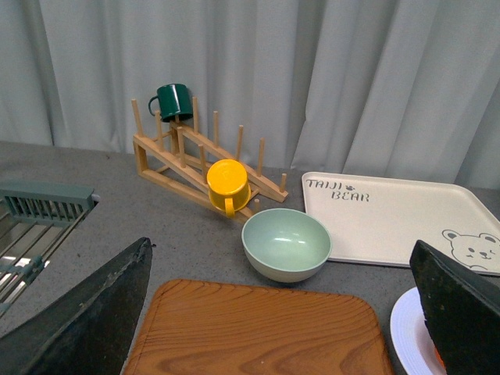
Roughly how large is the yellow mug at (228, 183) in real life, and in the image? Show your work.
True size ≈ 9.5 cm
Endpoints: (226, 160), (232, 216)
Apparent size = √((232 − 226)² + (216 − 160)²) = 56 px
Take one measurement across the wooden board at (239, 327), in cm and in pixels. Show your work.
True size ≈ 30.3 cm
Endpoints: (142, 327), (379, 327)
Apparent size = 379 − 142 = 237 px
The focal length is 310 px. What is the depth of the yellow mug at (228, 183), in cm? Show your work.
Depth = focal length × true size / apparent size = 310 × 9.5 / 56 = 52.6 cm
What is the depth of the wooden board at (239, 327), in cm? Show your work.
Depth = focal length × true size / apparent size = 310 × 30.3 / 237 = 39.6 cm
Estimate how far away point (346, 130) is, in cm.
71.1
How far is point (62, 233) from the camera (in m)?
0.604
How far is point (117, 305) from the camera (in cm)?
7.8
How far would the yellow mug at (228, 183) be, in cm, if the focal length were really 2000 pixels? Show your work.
Depth = focal length × true size / apparent size = 2000 × 9.5 / 56 = 339.3 cm
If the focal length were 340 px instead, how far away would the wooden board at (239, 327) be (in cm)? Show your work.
Depth = focal length × true size / apparent size = 340 × 30.3 / 237 = 43.5 cm
